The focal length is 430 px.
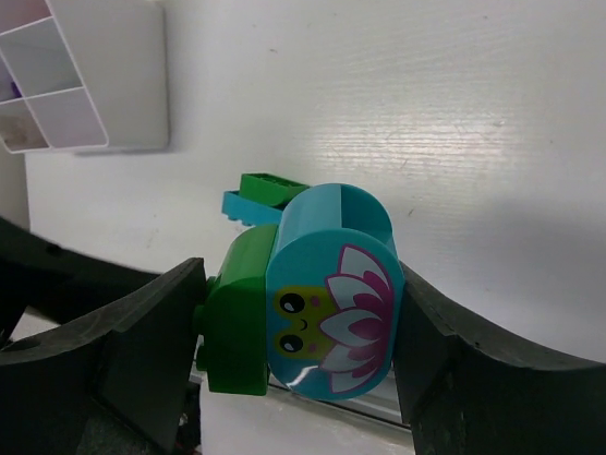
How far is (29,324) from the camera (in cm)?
62.5

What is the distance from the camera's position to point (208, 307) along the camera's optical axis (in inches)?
4.87

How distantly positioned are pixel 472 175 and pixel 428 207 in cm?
3.7

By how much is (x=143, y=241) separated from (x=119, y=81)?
0.177 meters

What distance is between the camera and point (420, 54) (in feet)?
0.953

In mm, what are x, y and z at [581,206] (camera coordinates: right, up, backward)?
(167, 12, -250)

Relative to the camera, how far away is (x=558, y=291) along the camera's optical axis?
0.862ft

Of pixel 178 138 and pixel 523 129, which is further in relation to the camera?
pixel 178 138

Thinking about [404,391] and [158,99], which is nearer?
[404,391]

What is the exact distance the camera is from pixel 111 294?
7.37 inches

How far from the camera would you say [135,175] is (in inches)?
18.53

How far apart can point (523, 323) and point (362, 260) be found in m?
0.214

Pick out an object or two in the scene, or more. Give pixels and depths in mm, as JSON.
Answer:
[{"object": "green brick", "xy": [235, 323], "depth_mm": 125}, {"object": "teal oval brick", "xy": [328, 285], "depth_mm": 116}]

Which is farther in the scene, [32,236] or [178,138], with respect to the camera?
[178,138]

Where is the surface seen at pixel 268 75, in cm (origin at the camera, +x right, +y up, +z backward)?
(-2.9, 12.9, -36.1)

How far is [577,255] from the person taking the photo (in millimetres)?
255

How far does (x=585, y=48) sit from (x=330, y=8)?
0.178m

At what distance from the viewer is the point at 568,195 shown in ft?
0.830
